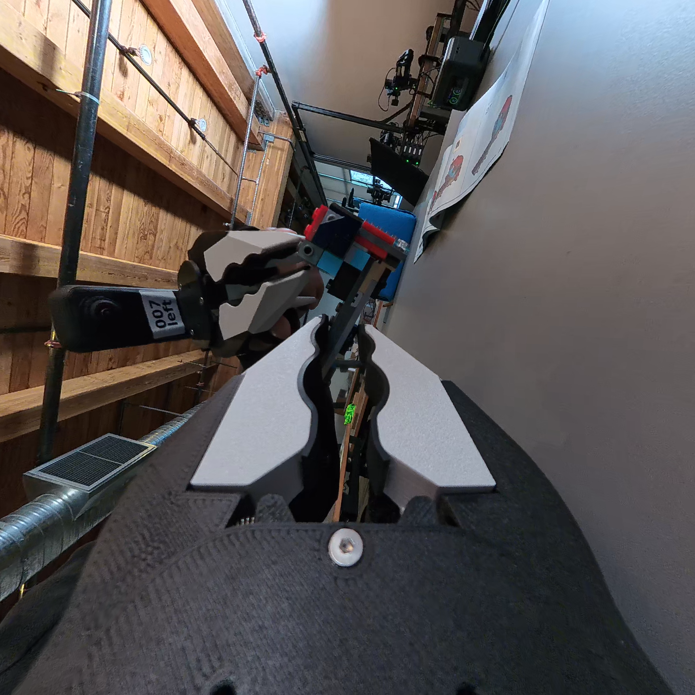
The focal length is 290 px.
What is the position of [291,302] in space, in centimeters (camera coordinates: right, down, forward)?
(-3.4, -2.7, 17.6)

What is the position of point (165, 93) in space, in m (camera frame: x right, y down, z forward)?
(-1.811, -2.533, 2.909)

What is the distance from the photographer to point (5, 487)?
2.456 metres

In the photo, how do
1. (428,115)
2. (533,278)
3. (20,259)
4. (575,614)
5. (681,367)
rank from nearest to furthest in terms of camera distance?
(575,614) → (681,367) → (533,278) → (20,259) → (428,115)

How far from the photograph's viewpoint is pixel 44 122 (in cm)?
208.3

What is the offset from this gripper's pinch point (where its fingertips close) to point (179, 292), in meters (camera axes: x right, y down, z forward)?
(-0.145, -0.033, 0.102)

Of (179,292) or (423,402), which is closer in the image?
(423,402)

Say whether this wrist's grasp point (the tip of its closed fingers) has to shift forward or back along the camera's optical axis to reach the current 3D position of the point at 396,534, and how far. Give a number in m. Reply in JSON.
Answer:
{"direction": "back", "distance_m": 0.100}

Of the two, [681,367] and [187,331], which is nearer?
[681,367]

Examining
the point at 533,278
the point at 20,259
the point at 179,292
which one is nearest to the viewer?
the point at 533,278

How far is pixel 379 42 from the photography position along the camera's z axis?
2.905 m

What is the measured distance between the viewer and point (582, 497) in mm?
84

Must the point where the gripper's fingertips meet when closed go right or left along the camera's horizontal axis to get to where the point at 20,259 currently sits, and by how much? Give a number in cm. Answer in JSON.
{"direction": "left", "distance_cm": 215.4}

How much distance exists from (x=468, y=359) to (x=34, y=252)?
9.635 ft

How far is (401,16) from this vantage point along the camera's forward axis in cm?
262.4

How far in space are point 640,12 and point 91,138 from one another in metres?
2.794

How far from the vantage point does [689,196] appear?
78mm

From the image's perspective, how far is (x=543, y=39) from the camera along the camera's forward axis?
0.720 feet

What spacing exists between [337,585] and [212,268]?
0.213 meters

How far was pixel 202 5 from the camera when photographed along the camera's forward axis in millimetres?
2951

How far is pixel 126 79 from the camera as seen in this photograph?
2.577 metres

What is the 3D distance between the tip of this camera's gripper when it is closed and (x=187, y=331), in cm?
17.6

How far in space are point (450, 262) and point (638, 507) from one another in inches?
10.90

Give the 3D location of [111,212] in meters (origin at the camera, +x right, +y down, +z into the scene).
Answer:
(-2.246, -1.287, 2.776)

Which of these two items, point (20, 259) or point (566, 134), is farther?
point (20, 259)

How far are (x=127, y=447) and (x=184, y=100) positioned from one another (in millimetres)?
3725

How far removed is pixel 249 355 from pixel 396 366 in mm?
158
